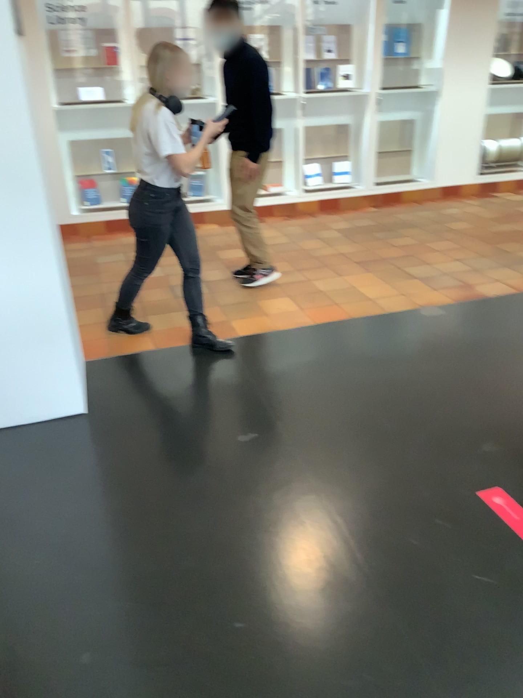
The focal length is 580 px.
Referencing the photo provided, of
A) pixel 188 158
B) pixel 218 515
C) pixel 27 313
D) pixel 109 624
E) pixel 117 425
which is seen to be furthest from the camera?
pixel 188 158

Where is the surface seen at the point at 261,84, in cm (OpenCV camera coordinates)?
(1, -161, 362)

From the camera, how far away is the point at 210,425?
8.55 feet

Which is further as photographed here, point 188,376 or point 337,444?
point 188,376

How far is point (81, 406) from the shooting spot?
272 centimetres

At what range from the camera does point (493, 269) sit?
14.3 feet

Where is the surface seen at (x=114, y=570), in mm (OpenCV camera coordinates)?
(-472, 738, 1869)

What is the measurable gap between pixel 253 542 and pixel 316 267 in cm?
294

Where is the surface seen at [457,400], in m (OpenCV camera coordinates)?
(0.93, 0.28, 2.74)

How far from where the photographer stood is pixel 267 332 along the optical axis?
3500mm

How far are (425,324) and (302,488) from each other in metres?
1.69

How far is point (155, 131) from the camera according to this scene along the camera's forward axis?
2799 mm

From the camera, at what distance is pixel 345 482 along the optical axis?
2236 mm

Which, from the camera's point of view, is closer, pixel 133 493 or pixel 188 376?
pixel 133 493

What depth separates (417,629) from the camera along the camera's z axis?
1643mm

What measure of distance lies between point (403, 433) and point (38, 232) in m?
1.74

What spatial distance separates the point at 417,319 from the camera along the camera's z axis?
360 cm

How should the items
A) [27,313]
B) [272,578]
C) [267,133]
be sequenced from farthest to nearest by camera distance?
1. [267,133]
2. [27,313]
3. [272,578]

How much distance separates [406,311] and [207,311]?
1293 millimetres

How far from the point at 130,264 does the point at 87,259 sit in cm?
180

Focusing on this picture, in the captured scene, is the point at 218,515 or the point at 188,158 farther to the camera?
the point at 188,158

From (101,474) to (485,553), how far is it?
1446mm

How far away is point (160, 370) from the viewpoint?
310 cm
